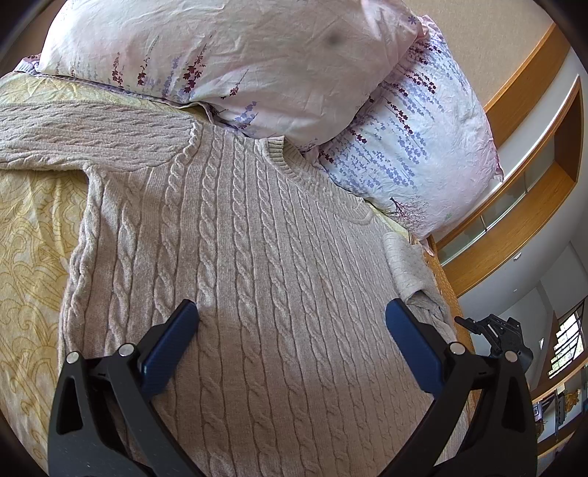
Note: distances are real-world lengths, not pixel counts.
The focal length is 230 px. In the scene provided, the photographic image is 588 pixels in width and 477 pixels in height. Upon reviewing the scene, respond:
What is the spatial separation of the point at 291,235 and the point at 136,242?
13.6 cm

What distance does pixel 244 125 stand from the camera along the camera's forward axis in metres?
0.271

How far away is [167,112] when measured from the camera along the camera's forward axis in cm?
19.9

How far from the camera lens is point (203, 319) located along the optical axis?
0.108m

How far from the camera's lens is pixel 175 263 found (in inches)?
4.59

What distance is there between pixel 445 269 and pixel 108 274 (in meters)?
1.976

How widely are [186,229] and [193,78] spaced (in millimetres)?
196

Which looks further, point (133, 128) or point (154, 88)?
point (154, 88)

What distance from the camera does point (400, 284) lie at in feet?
0.925

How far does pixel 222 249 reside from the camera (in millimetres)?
146

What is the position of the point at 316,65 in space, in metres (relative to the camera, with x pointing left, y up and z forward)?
(-0.029, 0.215, 0.216)

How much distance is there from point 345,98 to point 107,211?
12.47 inches

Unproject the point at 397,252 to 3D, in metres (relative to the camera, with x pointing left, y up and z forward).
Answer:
(-0.165, -0.020, 0.330)

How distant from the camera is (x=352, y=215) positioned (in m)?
0.343

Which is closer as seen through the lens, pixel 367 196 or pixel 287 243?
pixel 287 243

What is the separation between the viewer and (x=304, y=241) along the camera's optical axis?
21.5 cm

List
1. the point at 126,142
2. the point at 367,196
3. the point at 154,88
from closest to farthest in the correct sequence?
the point at 126,142, the point at 154,88, the point at 367,196

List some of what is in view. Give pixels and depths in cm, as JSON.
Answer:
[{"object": "pillows", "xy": [257, 73], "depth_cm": 20.6}, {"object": "sweater", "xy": [257, 275], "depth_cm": 15.2}]
